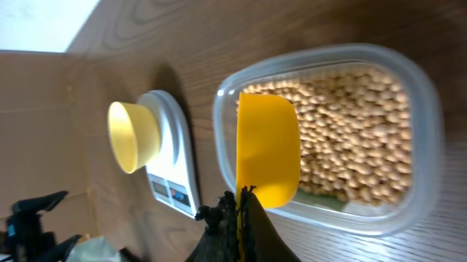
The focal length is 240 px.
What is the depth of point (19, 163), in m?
0.880
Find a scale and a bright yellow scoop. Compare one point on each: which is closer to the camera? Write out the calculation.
Scale: pixel (169, 167), depth: about 39.2 cm
Bright yellow scoop: pixel (268, 135), depth: about 11.7 cm
Depths: 11.7 < 39.2
Closer to the camera: bright yellow scoop
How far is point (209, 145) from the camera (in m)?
0.356
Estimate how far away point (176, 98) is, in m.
0.400
